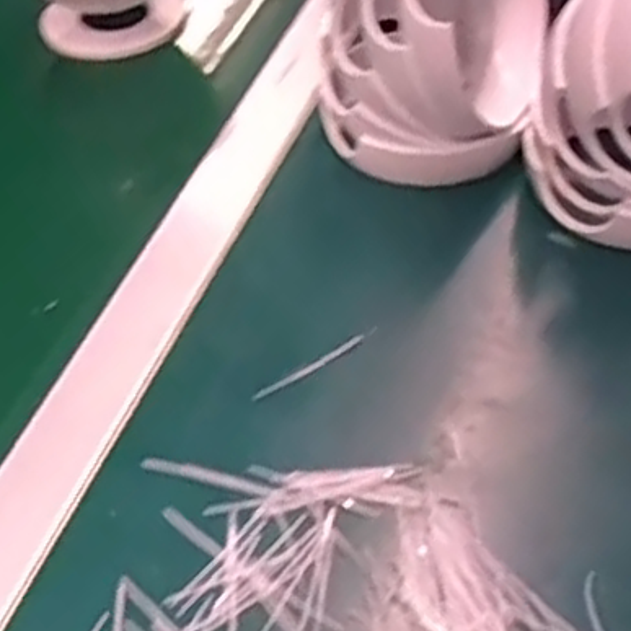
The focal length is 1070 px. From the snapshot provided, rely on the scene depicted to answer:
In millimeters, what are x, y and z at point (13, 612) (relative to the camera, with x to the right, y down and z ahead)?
(-115, 113, 400)

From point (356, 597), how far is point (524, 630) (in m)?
0.062

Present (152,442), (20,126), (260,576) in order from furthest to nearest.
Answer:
(20,126) > (152,442) > (260,576)

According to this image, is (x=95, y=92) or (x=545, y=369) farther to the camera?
(x=95, y=92)

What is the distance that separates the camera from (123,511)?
43.0 centimetres

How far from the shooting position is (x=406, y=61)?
514 mm

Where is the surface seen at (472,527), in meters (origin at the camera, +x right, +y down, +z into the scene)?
(0.062, 0.084, 0.422)

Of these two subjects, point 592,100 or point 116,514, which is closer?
point 116,514

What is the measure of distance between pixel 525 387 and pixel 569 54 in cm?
15.4

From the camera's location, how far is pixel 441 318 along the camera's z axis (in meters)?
0.504

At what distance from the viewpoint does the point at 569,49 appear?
19.73 inches

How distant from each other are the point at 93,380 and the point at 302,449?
3.93 inches

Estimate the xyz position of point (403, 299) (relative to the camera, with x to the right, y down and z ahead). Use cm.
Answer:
(4.1, -0.7, 51.1)

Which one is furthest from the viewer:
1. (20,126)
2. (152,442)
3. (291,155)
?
(20,126)

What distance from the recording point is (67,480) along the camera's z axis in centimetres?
43.8

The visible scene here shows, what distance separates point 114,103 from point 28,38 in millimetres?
67

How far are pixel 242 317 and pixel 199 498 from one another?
10.6cm

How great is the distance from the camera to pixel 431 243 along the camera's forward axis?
0.540 metres

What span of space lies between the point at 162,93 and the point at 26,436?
343mm

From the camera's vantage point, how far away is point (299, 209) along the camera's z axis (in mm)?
562

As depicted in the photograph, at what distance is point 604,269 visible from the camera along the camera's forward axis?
0.532 meters

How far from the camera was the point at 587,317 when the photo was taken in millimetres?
508
